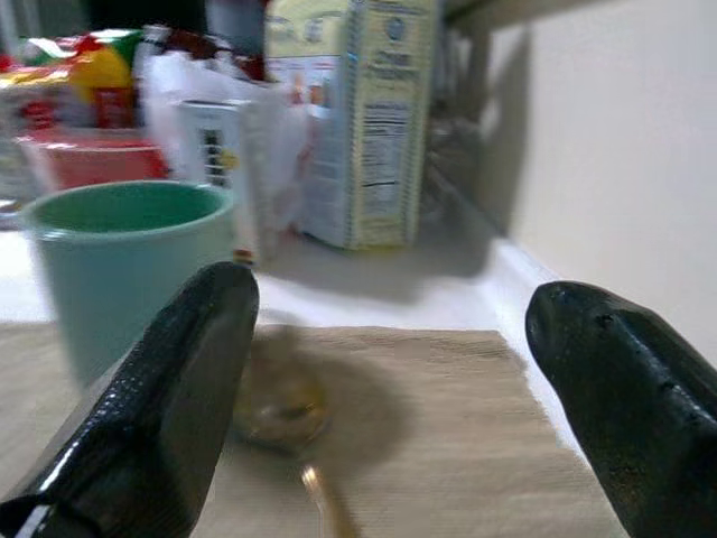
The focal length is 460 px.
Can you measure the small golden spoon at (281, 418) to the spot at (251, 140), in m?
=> 0.180
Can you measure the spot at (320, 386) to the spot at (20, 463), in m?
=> 0.110
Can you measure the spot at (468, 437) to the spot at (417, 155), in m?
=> 0.223
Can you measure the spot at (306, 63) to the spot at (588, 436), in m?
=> 0.312
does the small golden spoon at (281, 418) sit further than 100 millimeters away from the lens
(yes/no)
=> yes
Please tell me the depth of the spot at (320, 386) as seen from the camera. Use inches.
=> 7.8
